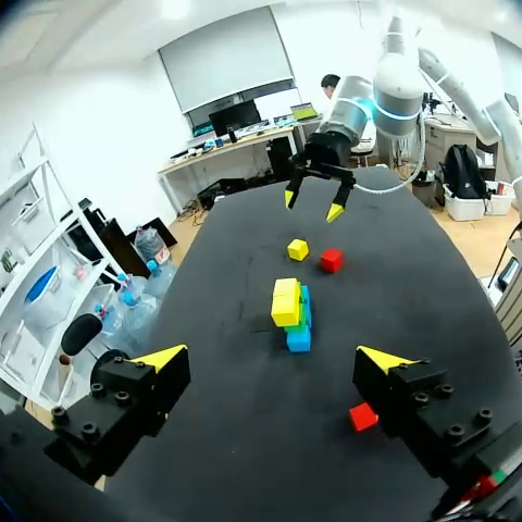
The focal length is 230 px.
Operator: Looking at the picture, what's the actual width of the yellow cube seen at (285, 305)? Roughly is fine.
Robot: 4 centimeters
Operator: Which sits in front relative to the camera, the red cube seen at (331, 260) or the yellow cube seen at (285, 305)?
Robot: the yellow cube
